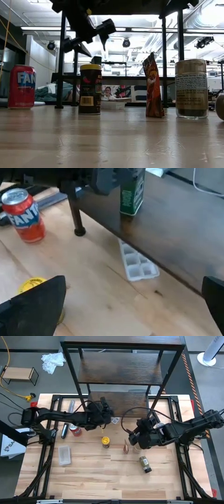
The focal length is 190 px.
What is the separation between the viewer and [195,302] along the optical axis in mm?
379

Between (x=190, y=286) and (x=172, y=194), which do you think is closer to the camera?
(x=190, y=286)

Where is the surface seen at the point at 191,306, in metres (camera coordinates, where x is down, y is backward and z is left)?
(0.109, -0.374, -0.158)

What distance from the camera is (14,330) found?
0.206 feet

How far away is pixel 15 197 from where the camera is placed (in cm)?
40.3

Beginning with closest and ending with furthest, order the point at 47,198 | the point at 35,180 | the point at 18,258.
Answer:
the point at 35,180, the point at 18,258, the point at 47,198

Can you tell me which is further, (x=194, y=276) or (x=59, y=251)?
(x=59, y=251)

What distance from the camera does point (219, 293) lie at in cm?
8.9

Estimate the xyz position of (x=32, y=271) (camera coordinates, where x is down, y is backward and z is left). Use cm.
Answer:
(4.3, -43.8, 18.2)

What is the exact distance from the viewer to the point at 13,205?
1.297ft

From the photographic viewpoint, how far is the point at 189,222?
0.355 meters

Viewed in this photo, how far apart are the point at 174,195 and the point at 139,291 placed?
221mm

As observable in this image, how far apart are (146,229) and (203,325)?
0.209 m

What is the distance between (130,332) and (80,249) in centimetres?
22.4

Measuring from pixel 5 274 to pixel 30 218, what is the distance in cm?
13.8

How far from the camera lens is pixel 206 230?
1.122 feet

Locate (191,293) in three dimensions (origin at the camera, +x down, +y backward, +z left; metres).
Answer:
(0.086, -0.391, -0.165)

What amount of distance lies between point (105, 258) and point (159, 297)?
15.2 centimetres

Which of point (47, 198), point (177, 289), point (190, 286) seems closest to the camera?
point (190, 286)

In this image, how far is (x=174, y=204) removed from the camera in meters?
0.389

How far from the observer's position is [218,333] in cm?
34.2

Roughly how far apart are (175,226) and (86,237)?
23.5cm

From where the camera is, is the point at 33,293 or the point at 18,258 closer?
the point at 33,293
